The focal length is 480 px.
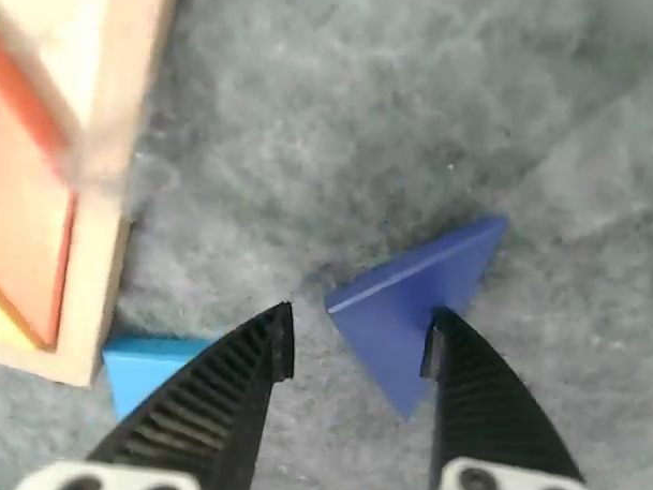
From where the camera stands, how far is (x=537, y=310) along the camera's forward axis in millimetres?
131

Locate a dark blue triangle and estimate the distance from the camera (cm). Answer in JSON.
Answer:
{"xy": [418, 298], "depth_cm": 12.1}

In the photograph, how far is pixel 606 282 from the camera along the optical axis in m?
0.13

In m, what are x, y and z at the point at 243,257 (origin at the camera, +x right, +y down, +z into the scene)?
(-0.022, 0.003, 0.128)

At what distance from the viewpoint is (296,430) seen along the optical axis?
0.16 meters

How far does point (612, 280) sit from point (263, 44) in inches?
4.11

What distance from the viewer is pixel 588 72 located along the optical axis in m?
0.10

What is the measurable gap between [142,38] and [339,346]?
0.303 feet

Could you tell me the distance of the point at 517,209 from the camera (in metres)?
0.12

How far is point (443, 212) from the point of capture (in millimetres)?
119

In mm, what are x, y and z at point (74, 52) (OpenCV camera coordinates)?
(-55, -42, 107)

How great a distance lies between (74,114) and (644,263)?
0.14 m

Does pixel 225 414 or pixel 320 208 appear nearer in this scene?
pixel 225 414

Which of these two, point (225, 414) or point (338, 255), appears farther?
point (338, 255)

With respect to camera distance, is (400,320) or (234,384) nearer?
(234,384)

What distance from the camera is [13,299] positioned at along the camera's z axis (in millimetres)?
132

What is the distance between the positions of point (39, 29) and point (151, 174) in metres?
0.04

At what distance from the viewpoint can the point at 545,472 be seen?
0.08 meters
